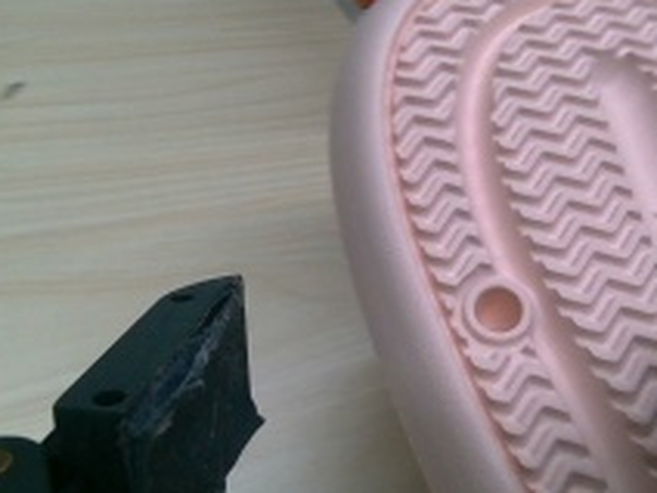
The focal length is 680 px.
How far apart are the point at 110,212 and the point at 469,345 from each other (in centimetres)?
17.3

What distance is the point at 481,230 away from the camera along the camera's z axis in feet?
0.359

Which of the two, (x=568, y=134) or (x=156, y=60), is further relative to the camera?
(x=156, y=60)

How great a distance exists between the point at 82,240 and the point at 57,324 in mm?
36

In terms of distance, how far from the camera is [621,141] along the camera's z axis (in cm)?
12.1

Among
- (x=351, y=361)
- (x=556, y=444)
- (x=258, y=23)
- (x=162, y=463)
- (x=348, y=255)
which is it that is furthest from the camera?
(x=258, y=23)

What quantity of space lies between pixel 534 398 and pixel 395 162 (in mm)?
45

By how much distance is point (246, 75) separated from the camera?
12.43 inches

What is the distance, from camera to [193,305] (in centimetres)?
9.4

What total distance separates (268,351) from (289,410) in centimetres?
2.2

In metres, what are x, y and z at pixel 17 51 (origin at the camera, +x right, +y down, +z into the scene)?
(-0.135, -0.085, 0.321)

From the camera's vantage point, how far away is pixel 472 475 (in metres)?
0.097

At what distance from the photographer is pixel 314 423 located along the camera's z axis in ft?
0.597

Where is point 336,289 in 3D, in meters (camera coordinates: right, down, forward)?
(0.003, 0.014, 0.219)

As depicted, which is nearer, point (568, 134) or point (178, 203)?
point (568, 134)

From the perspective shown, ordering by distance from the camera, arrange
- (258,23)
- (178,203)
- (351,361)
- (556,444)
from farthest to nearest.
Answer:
1. (258,23)
2. (178,203)
3. (351,361)
4. (556,444)

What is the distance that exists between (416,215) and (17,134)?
21.3cm

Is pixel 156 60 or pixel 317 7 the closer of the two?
pixel 156 60

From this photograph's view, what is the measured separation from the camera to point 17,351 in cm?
19.9

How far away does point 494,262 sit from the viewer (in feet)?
0.353

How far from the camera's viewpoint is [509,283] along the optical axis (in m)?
0.106

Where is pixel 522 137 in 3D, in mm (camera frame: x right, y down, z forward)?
(34, -19, 116)

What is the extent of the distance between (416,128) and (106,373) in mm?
66
